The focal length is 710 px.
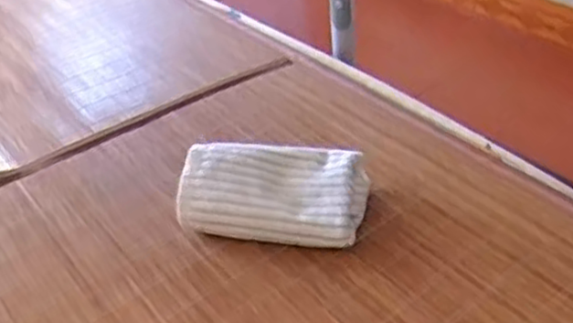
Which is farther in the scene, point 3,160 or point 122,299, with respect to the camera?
point 3,160

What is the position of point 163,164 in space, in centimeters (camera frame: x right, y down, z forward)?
(-15.2, 0.3, 89.6)

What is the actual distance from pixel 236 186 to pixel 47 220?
0.751ft

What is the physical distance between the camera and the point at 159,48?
1.162 meters

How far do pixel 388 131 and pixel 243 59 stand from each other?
312 millimetres

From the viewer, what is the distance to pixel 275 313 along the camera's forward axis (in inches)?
27.11

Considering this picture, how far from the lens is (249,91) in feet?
3.368

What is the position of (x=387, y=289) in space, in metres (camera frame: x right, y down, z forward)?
(0.100, 0.126, 0.696)

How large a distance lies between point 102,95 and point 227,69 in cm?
18.3

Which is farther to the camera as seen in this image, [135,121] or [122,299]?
[135,121]

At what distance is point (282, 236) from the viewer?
0.754m

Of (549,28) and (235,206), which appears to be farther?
(549,28)

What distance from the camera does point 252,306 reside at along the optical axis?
699mm

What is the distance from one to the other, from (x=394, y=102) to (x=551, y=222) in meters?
0.303

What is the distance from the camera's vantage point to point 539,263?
695 millimetres

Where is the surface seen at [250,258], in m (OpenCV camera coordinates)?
(-0.037, 0.101, 0.751)

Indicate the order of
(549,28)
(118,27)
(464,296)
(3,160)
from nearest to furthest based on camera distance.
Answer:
1. (464,296)
2. (3,160)
3. (118,27)
4. (549,28)

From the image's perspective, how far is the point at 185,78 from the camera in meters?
1.068

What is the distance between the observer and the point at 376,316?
670mm

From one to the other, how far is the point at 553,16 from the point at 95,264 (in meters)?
1.594

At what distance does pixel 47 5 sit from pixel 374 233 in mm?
856

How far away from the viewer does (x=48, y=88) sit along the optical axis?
108.2cm

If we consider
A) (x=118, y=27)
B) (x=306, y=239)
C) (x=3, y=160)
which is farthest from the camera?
(x=118, y=27)
